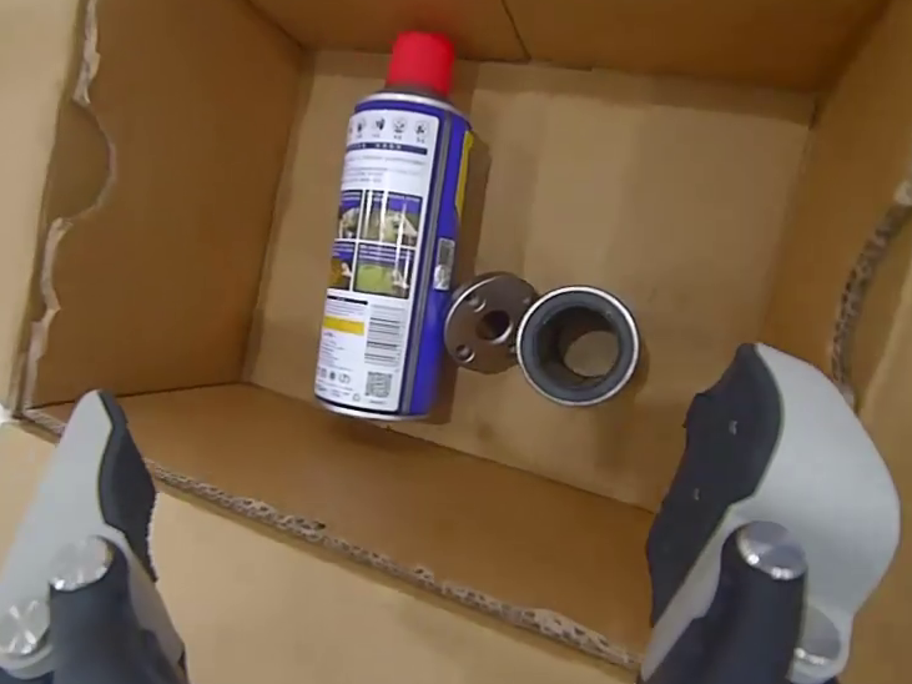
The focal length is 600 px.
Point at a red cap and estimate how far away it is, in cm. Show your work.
Location: (423, 60)
Endpoints: (391, 55), (452, 68)
Apparent size = sqrt((452 - 391)^2 + (68 - 55)^2) = 62 px
Real size: about 3.1 cm
Distance = focal length * real size / apparent size = 600 * 3.1 / 62 = 30.0 cm
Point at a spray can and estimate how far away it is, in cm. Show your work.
Location: (407, 147)
Endpoints: (374, 418), (422, 33)
Apparent size = sqrt((422 - 374)^2 + (418 - 33)^2) = 388 px
Real size: about 19.4 cm
Distance = focal length * real size / apparent size = 600 * 19.4 / 388 = 30.0 cm
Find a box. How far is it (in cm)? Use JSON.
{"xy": [822, 79], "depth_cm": 25.4}
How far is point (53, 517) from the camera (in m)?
0.089
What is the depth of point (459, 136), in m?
0.289
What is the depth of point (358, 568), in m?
0.201
